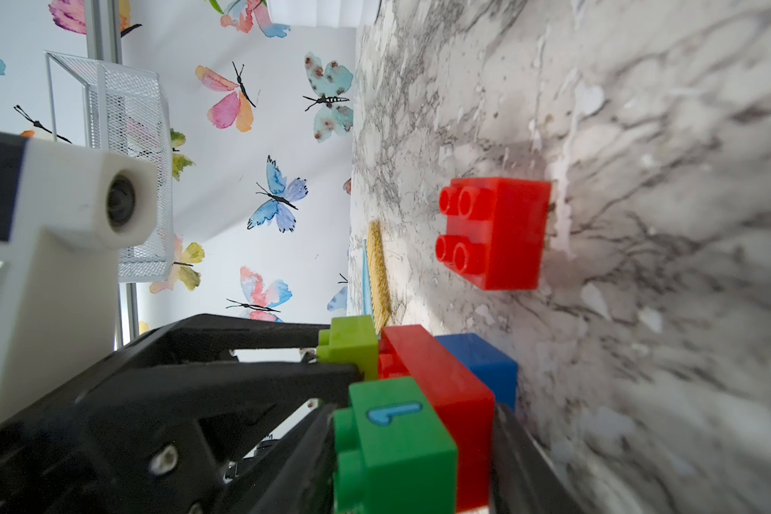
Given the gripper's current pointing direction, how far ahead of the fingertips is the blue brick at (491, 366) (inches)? ~0.6 inches
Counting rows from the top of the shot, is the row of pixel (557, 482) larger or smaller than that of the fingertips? larger
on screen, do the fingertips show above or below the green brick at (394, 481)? above
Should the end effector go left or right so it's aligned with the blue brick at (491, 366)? right
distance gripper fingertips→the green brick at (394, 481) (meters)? ~0.035 meters
